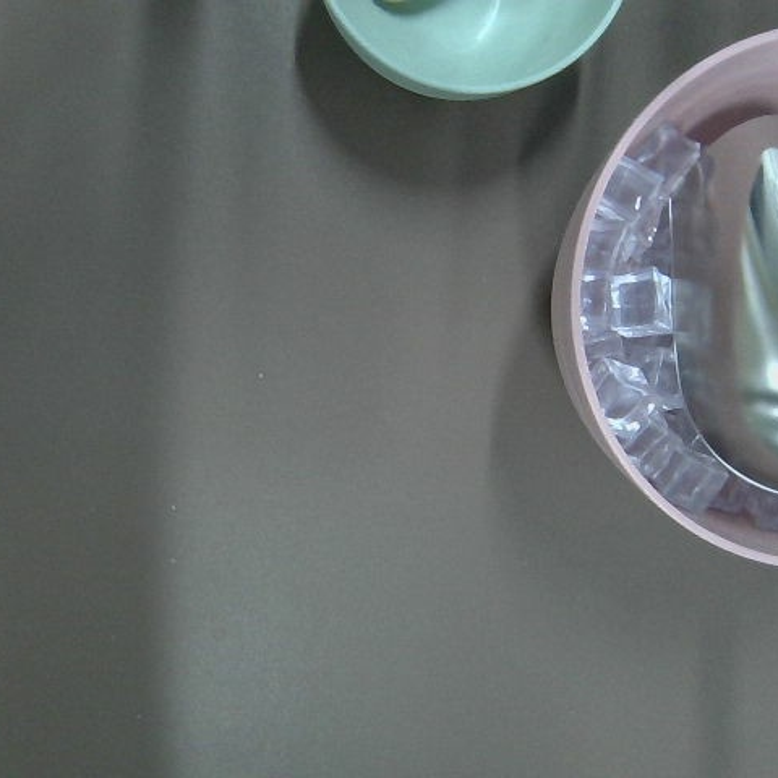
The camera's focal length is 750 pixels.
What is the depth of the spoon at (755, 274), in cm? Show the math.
Physical size ≈ 14.3 cm
Edge pixels: (755, 119), (755, 483)
Size in the image = 483 − 119 = 364 px
Depth = focal length × physical size ÷ size in the image = 750 × 14.3 ÷ 364 = 29.5 cm
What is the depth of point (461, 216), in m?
0.353
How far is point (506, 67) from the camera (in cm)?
32.9
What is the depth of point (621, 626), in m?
0.368
